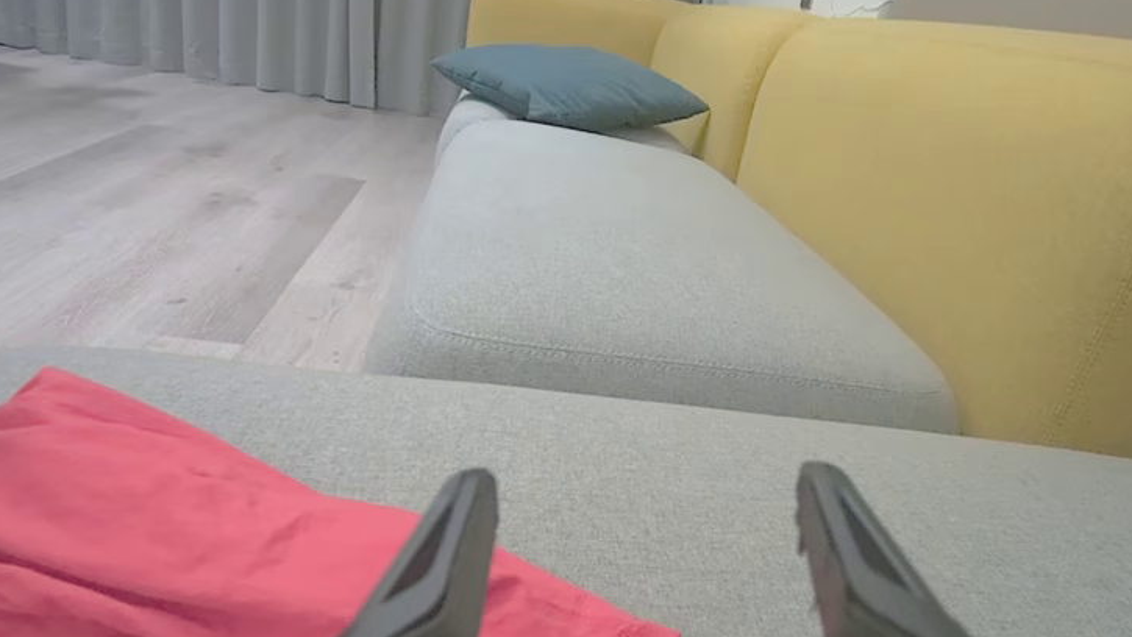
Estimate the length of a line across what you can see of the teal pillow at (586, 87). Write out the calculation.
Actual size ~ 64.0 cm
Edge pixels: (434, 66), (706, 105)
Size in the image = sqrt((706 - 434)**2 + (105 - 66)**2) = 275 px
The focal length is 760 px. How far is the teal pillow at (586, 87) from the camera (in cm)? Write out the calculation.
Depth = focal length * actual size / size in the image = 760 * 64.0 / 275 = 176.9 cm
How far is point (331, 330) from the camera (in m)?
1.34
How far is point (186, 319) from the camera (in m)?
1.26
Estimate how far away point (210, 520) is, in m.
0.24
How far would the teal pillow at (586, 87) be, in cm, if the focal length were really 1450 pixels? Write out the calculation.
Depth = focal length * actual size / size in the image = 1450 * 64.0 / 275 = 337.5 cm
